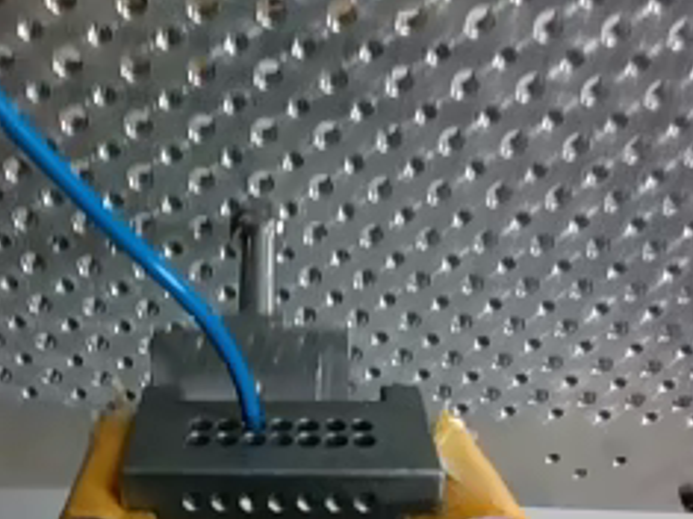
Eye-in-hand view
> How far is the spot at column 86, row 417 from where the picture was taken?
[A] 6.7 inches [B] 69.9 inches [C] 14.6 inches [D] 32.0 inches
C
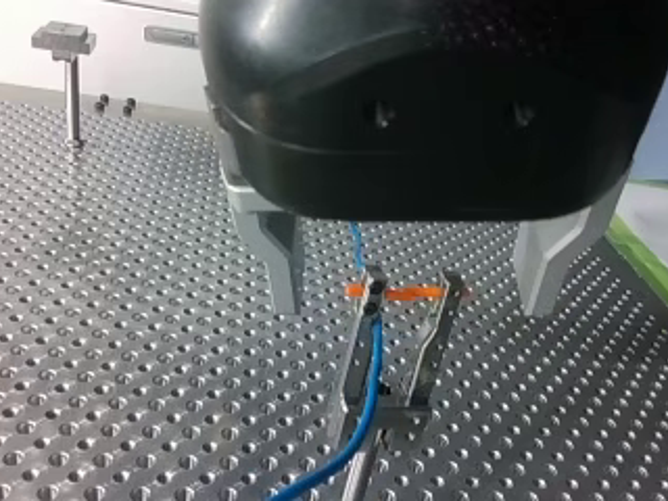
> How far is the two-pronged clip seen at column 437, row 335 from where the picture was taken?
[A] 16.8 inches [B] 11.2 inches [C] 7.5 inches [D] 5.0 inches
C
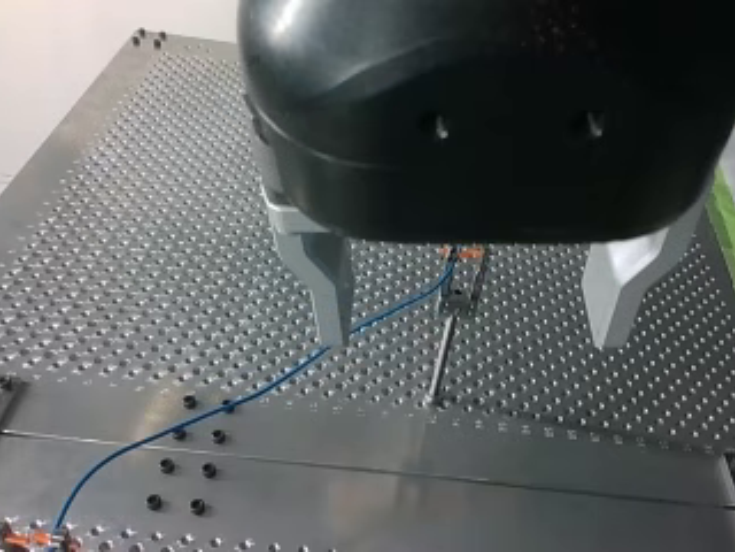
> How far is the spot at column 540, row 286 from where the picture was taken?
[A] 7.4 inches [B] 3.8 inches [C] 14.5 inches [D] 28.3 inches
D
